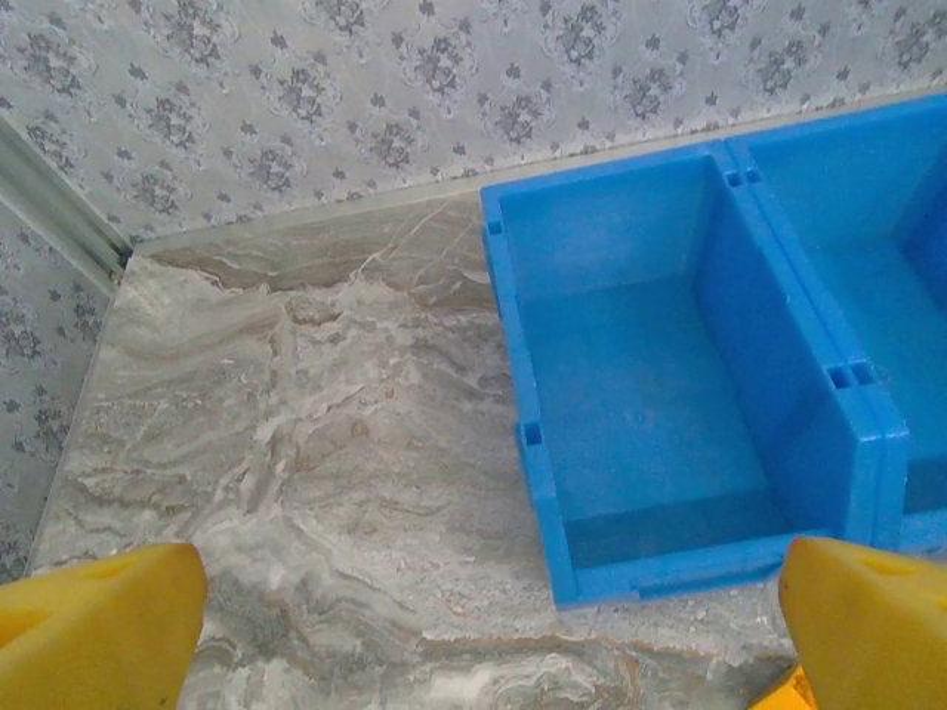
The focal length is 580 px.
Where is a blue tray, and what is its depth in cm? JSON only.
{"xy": [699, 428], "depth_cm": 37.4}
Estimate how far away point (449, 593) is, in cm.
34.7
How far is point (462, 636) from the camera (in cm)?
33.3
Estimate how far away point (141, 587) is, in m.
0.08
